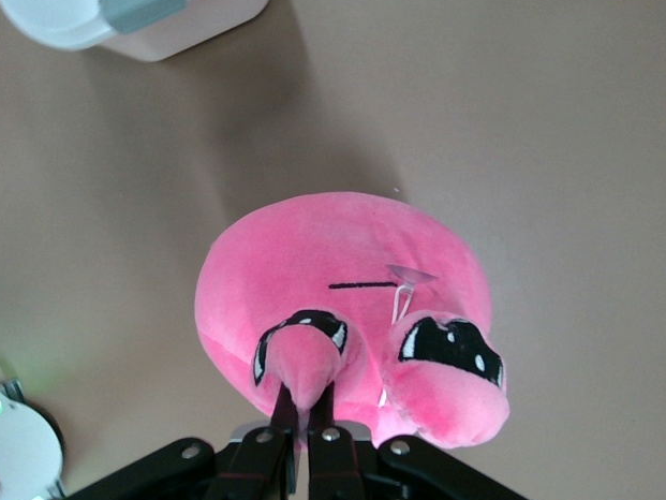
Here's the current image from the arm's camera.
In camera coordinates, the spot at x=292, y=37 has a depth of 18 in.
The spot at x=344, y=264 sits 8 in from the camera.
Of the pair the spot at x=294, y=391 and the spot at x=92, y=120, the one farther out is the spot at x=92, y=120.
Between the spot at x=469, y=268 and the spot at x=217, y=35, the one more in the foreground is the spot at x=469, y=268.
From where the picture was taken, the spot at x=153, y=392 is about 21 in away.
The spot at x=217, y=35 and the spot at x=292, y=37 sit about 3 in from each other.
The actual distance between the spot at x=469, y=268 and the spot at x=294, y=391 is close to 5 in.
